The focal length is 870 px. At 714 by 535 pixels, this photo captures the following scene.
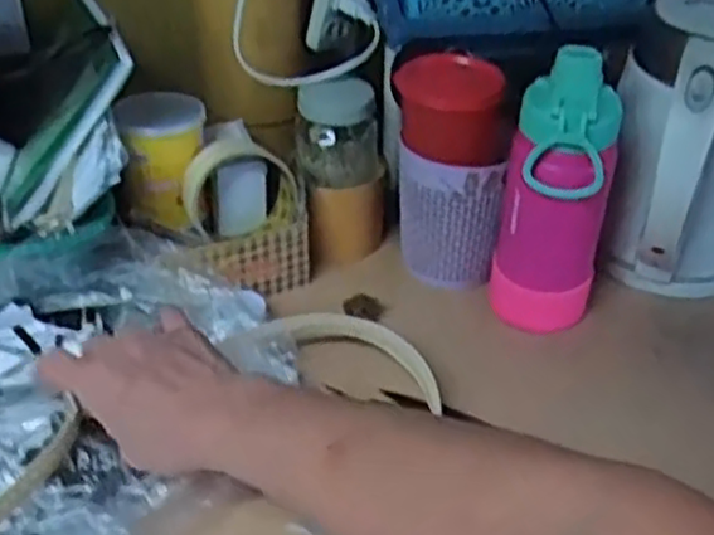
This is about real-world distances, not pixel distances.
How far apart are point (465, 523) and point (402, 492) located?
0.103ft

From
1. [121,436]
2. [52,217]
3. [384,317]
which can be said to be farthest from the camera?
[384,317]

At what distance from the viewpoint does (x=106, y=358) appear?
48.4cm

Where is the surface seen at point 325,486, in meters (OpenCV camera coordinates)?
(-0.014, 0.097, 0.389)

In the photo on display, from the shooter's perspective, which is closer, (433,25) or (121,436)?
(121,436)

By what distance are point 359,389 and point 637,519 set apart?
1.074 ft

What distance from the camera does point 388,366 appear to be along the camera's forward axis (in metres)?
0.602

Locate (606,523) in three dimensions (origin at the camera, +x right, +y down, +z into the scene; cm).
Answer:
(8.7, 9.0, 30.0)

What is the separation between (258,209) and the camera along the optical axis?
70.6 cm

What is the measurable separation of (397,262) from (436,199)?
78mm

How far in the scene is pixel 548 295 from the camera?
65.2cm

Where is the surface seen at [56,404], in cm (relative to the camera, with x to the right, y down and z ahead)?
(-18.7, 8.5, 55.5)

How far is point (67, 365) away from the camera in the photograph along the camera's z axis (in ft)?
1.645

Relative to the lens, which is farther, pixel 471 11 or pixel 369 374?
pixel 471 11

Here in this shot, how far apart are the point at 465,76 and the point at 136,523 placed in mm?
368

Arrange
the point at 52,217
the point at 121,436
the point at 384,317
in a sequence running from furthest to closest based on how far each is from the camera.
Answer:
1. the point at 384,317
2. the point at 52,217
3. the point at 121,436

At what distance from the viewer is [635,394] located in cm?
64.7

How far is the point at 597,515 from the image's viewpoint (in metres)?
0.302

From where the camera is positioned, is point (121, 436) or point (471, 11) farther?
point (471, 11)

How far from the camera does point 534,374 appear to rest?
2.163 feet

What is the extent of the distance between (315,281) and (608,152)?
25.2cm

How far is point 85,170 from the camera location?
606mm

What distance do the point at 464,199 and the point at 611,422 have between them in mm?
201
